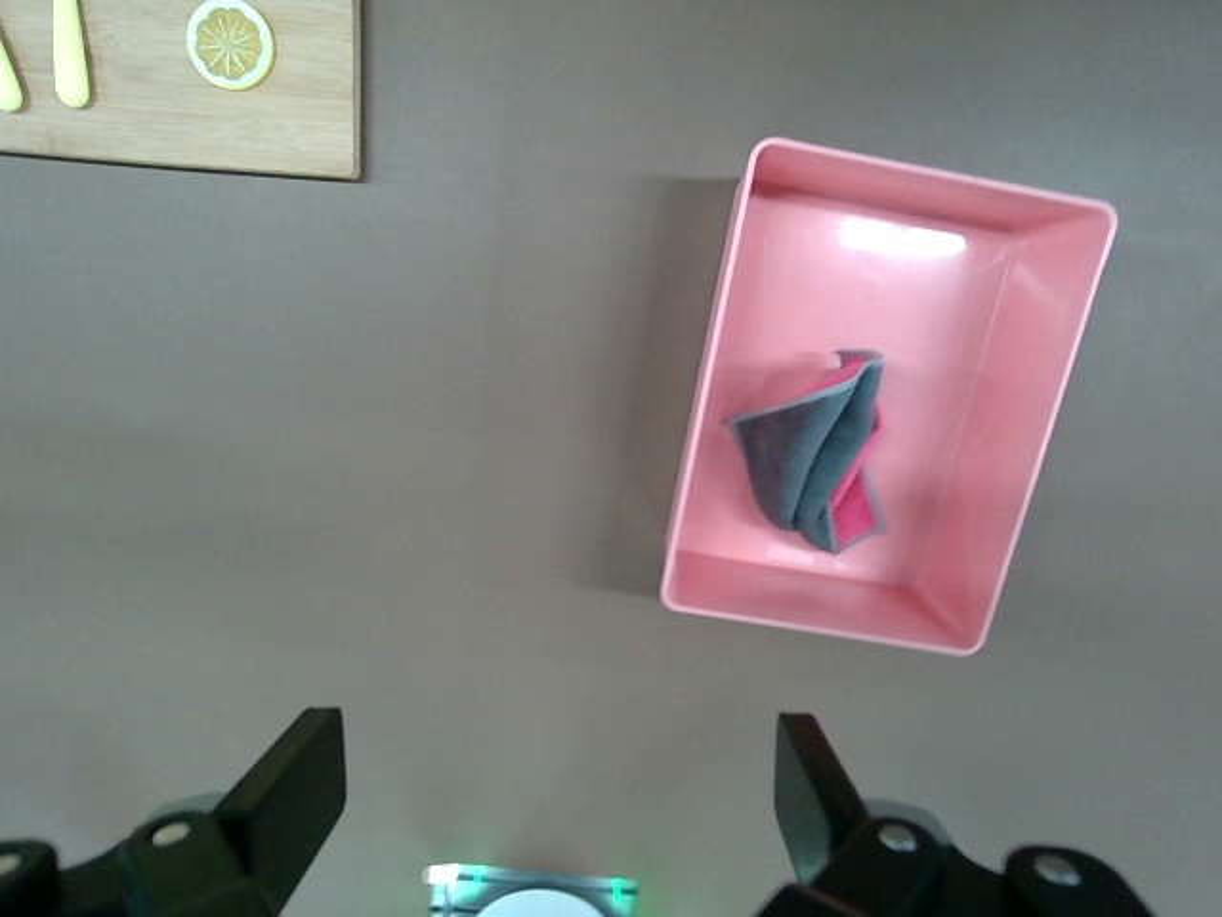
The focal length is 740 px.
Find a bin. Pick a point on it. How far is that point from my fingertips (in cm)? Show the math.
Where the fingertips would meet: at (567, 730), depth ≈ 16.4 cm
Bin: at (953, 308), depth ≈ 57.9 cm
Forward = object depth - fingertip depth = 57.9 - 16.4 = 41.5 cm
Right of the fingertips ≈ 27.7 cm
Down from the fingertips ≈ -18.0 cm
Straight-line distance = √(forward² + right² + down²) = √(41.5² + 27.7² + (-18.0)²) = 53.0 cm
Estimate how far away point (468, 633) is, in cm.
63.8
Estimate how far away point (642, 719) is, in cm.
65.9
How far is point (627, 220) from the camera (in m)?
0.561
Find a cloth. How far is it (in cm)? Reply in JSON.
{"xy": [810, 451], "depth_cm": 53.5}
